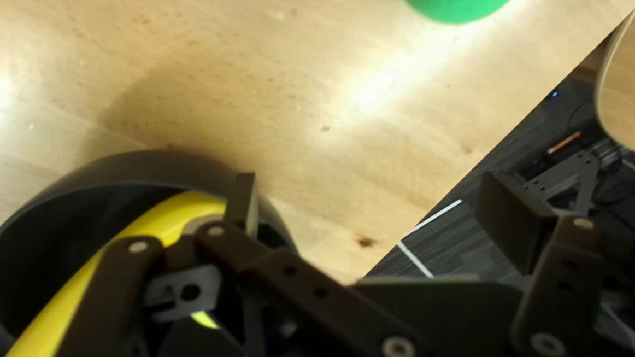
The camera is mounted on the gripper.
How big is the depth gap between the worktop at (261, 60) and the spot at (602, 259), in mm? Digits only.
Answer: 128
Work out which of the spot at (270, 195) and the dark floor at (460, 249) is closer to the camera.
Answer: spot at (270, 195)
Depth estimate for the spot at (589, 267), please. [mm] Digits only.
Answer: 92
Need the closer of the spot at (1, 188) and the spot at (470, 8) to the camera.
Answer: spot at (470, 8)
Distance of the spot at (68, 160) from the lens, in mm? Digits only.
Answer: 238
Guess how far the spot at (263, 209) is from the lens. [mm] Digits only.
Answer: 207
